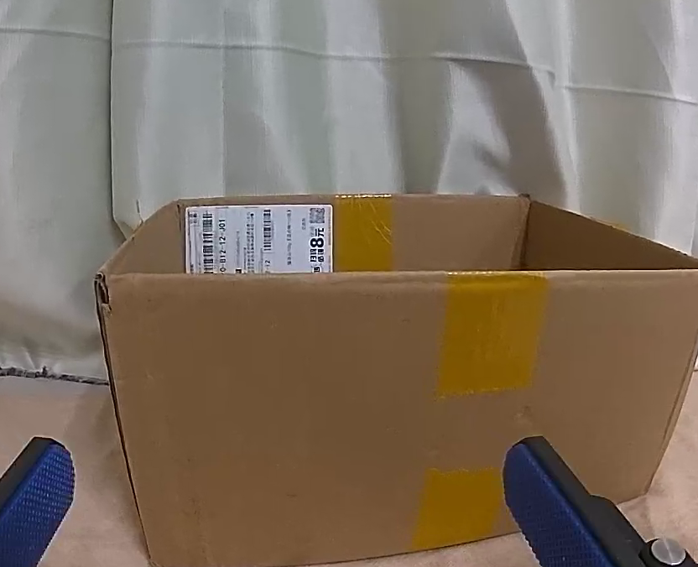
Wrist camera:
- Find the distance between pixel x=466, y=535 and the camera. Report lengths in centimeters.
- 21.8 centimeters or so.
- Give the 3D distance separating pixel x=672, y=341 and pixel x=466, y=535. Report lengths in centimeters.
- Approximately 13.2 centimeters.
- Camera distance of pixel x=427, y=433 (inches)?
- It's roughly 7.6 inches from the lens.
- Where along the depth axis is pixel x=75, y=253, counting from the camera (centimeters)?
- About 38.6 centimeters.
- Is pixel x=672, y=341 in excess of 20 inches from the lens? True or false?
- false
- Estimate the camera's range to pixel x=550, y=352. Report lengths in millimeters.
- Around 190 millimeters.
